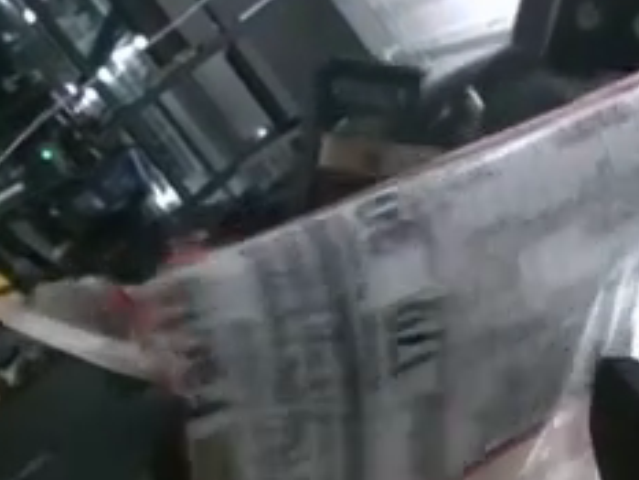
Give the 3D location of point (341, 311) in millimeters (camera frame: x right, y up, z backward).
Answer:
(2, -8, -95)

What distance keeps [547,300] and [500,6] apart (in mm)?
3648

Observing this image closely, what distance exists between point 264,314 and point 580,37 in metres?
0.218

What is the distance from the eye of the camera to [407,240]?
98 millimetres

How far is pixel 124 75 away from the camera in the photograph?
4.232 m

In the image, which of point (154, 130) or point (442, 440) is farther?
point (154, 130)

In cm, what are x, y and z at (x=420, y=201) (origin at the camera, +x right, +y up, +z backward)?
(1.1, 0.4, -9.9)

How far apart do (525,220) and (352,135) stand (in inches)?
6.17

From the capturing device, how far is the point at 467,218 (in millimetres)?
103

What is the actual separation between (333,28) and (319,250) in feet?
14.335

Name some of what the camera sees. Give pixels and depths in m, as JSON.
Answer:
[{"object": "packet", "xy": [522, 330], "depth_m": 0.111}]

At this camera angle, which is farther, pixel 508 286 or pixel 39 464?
pixel 508 286

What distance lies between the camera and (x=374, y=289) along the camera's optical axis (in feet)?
0.318

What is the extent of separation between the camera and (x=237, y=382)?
0.299 feet

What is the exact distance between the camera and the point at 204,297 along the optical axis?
0.288 ft

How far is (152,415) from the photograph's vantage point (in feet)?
0.285

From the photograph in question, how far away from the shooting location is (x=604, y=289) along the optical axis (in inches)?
4.73
